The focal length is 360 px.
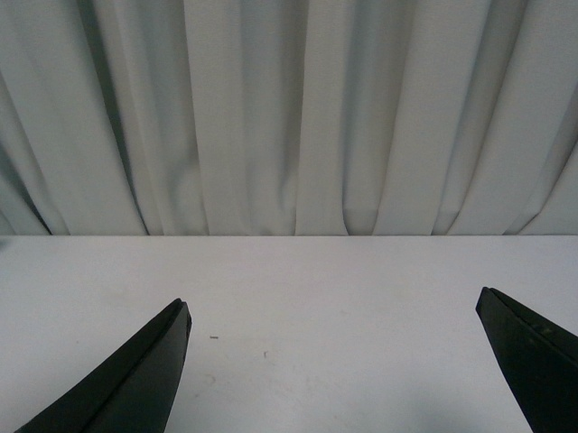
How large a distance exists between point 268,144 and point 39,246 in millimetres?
427

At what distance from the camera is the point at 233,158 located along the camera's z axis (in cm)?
45.9

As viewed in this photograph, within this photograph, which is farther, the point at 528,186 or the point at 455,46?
the point at 528,186

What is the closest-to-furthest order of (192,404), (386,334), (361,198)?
1. (192,404)
2. (386,334)
3. (361,198)

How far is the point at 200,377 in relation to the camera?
377mm

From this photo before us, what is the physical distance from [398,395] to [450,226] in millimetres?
275

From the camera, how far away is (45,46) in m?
0.389

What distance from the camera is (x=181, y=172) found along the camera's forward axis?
0.497m

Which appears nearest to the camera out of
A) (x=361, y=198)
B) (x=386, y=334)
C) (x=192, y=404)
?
(x=192, y=404)

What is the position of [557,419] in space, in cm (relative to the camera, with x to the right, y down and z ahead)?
(5.5, 4.1, 7.4)

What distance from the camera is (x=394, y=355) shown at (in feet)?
1.316

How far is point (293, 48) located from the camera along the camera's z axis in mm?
400

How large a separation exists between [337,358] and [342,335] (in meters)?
0.034

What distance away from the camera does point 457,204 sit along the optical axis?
519mm

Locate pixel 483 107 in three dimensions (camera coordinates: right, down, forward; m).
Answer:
(0.234, -0.136, 0.430)

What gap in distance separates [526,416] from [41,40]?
504 mm

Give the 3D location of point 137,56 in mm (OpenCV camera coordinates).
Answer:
(-167, -182, 393)

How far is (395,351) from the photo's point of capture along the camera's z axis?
0.406m

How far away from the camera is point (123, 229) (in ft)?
1.814

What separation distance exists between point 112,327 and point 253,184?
25.2 centimetres

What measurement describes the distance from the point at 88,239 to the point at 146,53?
346mm

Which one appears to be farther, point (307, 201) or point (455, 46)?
point (307, 201)
